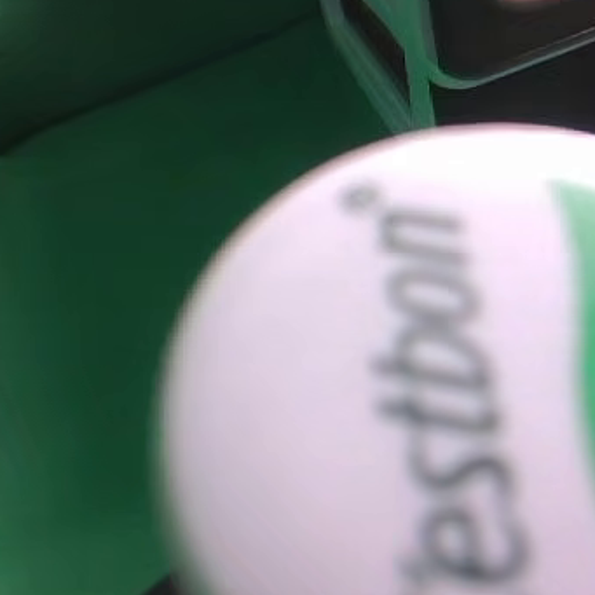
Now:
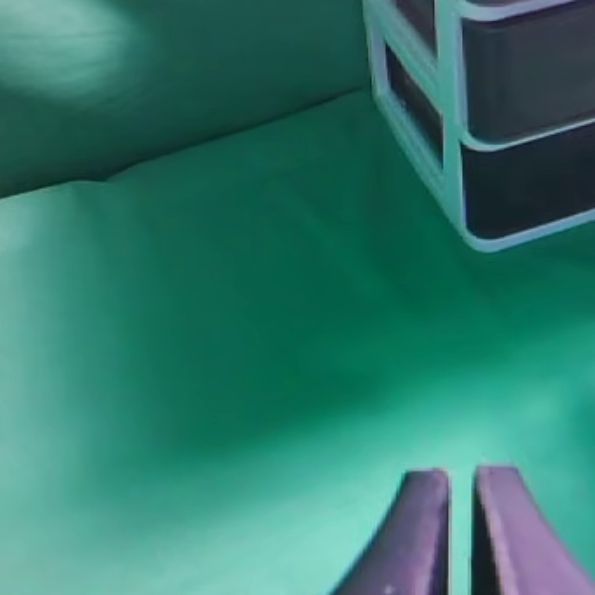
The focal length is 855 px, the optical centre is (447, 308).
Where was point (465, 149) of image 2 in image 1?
[434, 87]
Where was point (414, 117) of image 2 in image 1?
[373, 50]
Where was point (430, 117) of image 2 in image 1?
[391, 50]
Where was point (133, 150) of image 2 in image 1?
[36, 112]
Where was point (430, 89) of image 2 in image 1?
[388, 17]
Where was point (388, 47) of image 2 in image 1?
out of view
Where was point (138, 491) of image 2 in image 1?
[49, 554]
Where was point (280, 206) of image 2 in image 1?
[216, 171]
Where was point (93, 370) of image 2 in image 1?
out of view
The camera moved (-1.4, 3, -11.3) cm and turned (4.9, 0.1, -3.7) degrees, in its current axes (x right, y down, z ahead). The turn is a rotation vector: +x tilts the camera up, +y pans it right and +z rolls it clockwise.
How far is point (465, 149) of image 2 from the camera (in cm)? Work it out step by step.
In image 1: (434, 87)
Lens distortion: small
Corrected for the turn = (434, 87) rotated by (-4.9, -0.1, 3.7) degrees = (444, 163)
Disparity in x = 444 - 465 = -21 px
Pixels from centre = 444 - 447 = -3 px
Depth = (focal length · move right - pixels from centre · move ahead) / disparity = (855 · (-1.4) - (-3) · (-11.3)) / (-21) = (-1197 - 33.9) / (-21) = -1230.9 / (-21) = 58.6 cm
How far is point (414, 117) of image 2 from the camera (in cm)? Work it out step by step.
In image 1: (373, 50)
Lens distortion: small
Corrected for the turn = (373, 50) rotated by (-4.9, -0.1, 3.7) degrees = (387, 124)
Disparity in x = 387 - 414 = -27 px
Pixels from centre = 387 - 447 = -60 px
Depth = (focal length · move right - pixels from centre · move ahead) / disparity = (855 · (-1.4) - (-60) · (-11.3)) / (-27) = (-1197 - 678) / (-27) = -1875 / (-27) = 69.4 cm
